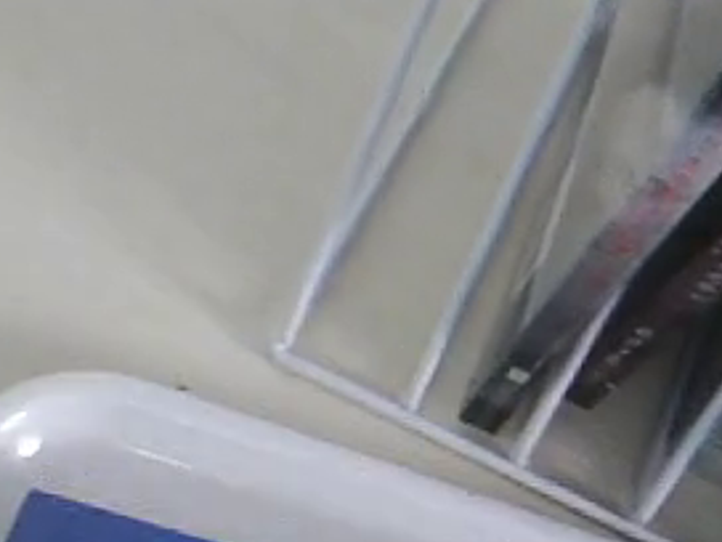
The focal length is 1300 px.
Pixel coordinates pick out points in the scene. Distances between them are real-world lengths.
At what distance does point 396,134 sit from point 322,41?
0.04 meters

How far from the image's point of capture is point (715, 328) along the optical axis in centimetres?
31.5

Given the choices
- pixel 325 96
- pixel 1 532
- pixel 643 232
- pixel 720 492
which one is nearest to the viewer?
pixel 643 232

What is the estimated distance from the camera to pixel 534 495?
0.32 m

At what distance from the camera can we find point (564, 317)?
0.28 metres

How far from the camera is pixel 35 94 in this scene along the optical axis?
355mm

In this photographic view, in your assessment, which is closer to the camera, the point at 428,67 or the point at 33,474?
the point at 33,474

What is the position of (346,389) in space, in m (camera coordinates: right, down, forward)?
(-0.004, 0.029, 0.324)

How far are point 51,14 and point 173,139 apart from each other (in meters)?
0.05

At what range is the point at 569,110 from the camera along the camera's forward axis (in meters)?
0.38

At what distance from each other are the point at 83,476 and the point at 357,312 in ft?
0.27

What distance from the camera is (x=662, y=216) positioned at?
239mm

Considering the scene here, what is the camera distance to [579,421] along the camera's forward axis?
0.34 metres

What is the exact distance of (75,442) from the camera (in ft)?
0.98

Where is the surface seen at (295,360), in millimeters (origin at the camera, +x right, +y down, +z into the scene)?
(-16, 22, 325)

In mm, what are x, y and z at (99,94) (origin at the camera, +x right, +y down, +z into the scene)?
(-68, -46, 359)

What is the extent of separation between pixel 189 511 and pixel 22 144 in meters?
0.11

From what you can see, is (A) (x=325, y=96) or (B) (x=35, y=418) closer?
(B) (x=35, y=418)

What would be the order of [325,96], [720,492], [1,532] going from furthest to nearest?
[325,96], [720,492], [1,532]

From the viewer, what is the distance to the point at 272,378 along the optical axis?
32.4 cm

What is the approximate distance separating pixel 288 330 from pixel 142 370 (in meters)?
0.04

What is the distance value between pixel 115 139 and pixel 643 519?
0.17m

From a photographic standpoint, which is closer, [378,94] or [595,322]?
[595,322]
